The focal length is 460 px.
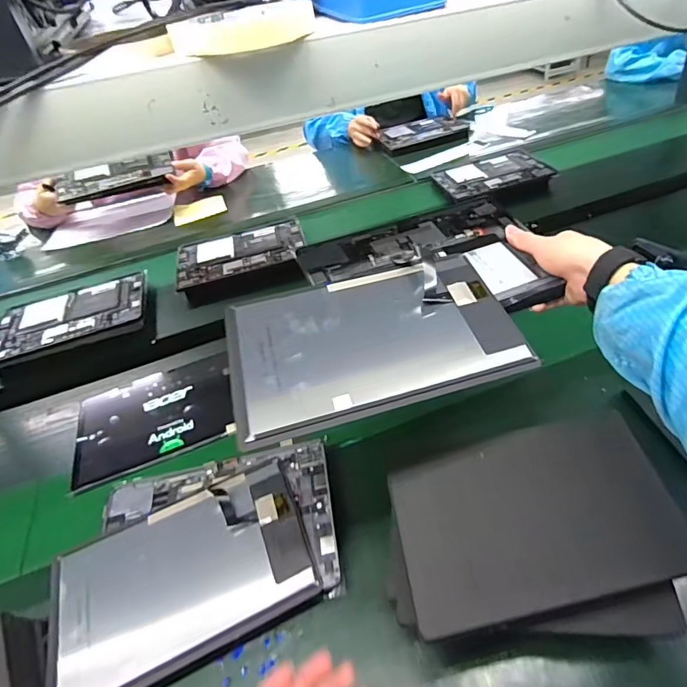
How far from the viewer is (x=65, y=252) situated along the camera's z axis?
1212 millimetres

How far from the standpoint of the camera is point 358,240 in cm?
51.7

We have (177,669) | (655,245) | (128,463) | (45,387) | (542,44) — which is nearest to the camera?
(542,44)

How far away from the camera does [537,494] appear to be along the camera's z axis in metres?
0.410

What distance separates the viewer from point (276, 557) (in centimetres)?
49.9

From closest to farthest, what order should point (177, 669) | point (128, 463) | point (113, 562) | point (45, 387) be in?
1. point (177, 669)
2. point (113, 562)
3. point (128, 463)
4. point (45, 387)

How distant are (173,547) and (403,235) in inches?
16.66

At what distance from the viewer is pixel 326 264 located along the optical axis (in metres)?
0.493

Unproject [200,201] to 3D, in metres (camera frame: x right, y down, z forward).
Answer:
(-0.356, -0.366, 1.188)

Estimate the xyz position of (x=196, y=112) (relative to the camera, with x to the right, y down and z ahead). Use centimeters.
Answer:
(-9.6, -15.4, 30.7)

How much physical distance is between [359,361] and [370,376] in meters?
0.019

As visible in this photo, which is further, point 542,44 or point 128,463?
point 128,463

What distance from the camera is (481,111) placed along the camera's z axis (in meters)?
1.465

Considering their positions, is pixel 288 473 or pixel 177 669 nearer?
pixel 177 669

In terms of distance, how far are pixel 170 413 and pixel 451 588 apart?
473 millimetres

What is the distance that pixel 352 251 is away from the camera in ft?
1.659

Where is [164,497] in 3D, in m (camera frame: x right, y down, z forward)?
(-0.206, 0.177, 0.574)

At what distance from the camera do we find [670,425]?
33.0cm

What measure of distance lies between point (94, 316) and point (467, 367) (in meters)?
0.754

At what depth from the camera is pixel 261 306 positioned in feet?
1.471

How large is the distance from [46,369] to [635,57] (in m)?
1.868

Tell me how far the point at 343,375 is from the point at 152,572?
1.028 ft

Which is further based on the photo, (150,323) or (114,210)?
(114,210)
